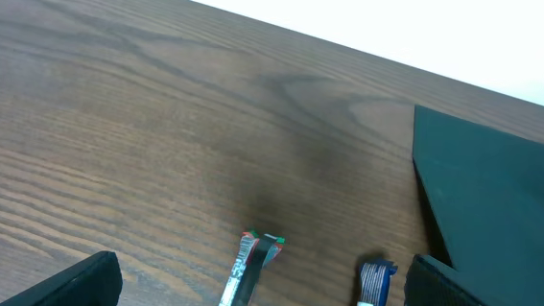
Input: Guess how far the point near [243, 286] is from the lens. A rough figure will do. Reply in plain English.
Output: The estimated depth of the point near [243, 286] from the camera is 25 cm.
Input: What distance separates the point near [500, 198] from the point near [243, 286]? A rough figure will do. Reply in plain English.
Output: The direct distance between the point near [500, 198] and the point near [243, 286] works out to 30 cm.
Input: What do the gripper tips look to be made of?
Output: black rubber or plastic, by the look of it
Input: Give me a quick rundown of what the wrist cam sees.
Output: A brown wood-grain surface fills most of the view, with a plain white area beyond its far edge. Two slim items poke in from the bottom, one black and white with red and green at its tip, the other with a blue end. There's a flat dark green piece on the right, and black gripper fingertips show in both bottom corners.
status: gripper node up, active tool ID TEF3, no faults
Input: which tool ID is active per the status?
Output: TEF3
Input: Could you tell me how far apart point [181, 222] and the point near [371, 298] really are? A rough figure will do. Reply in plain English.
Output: From point [181, 222] to the point near [371, 298] it is 18 cm.
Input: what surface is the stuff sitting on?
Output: a brown wood-grain tabletop
